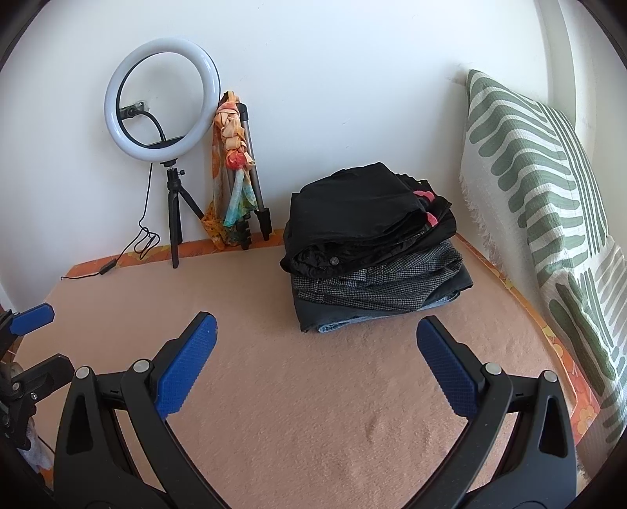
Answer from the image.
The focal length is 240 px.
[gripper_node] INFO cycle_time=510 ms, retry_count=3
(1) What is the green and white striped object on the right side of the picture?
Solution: A pillow or cushion
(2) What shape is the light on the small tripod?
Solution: It is shaped like a round ring.
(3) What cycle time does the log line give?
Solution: 510 ms
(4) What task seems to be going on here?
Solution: Folding or stacking clothes
(5) Which of these is closer to the viewer: the spot at pixel <232, 424> or the plain white wall at <333, 78>? Format: JSON
Solution: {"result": "spot at pixel <232, 424>"}
(6) Need to know the nearer one: the spot at pixel <153, 349> or the peach blanket at <314, 392>. Format: JSON
Solution: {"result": "peach blanket at <314, 392>"}
(7) From this vantage point, how far off is the spot at pixel <323, 235> (cm)? Format: JSON
Solution: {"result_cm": 25.2}
